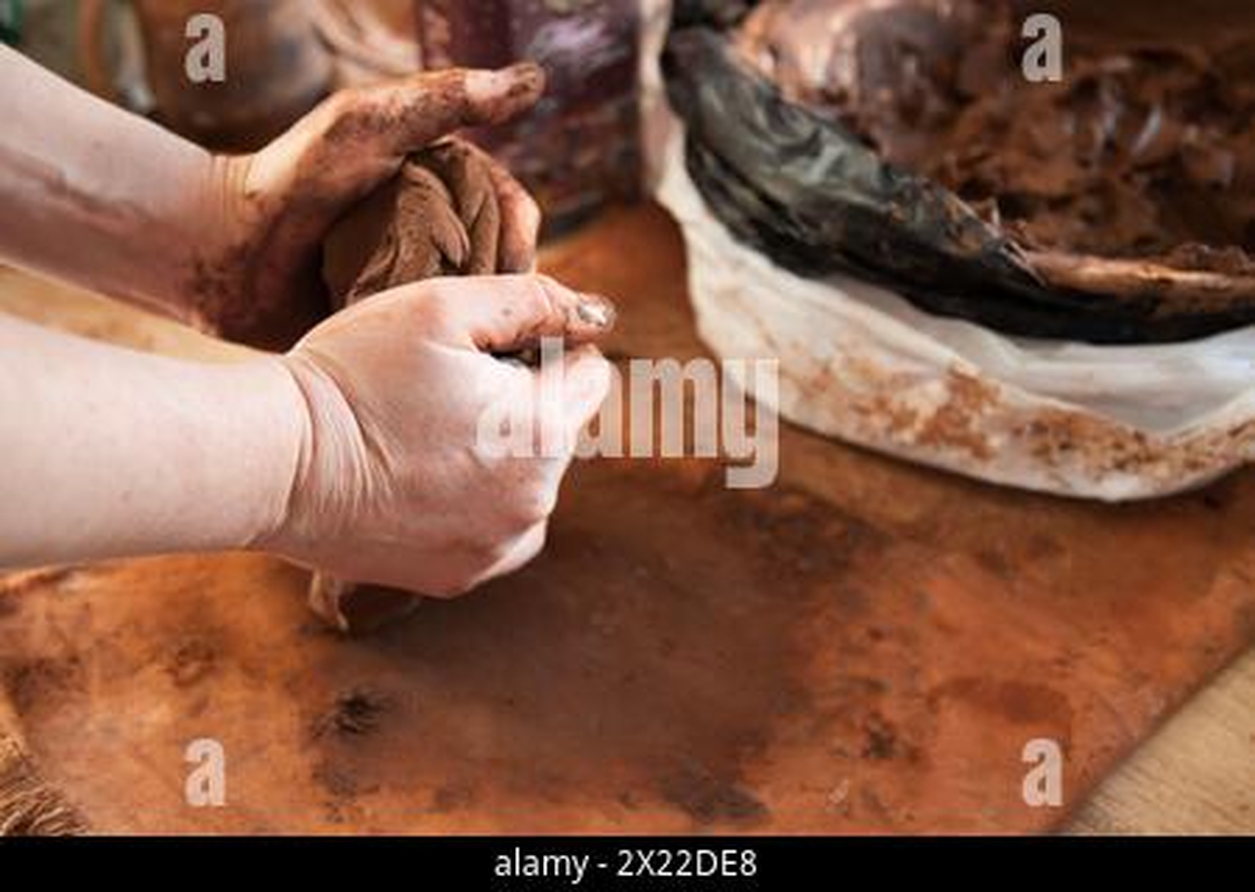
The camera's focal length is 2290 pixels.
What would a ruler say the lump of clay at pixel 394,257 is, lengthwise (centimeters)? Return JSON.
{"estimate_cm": 16.0}
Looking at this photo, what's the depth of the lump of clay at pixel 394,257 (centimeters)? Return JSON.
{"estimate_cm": 73.3}
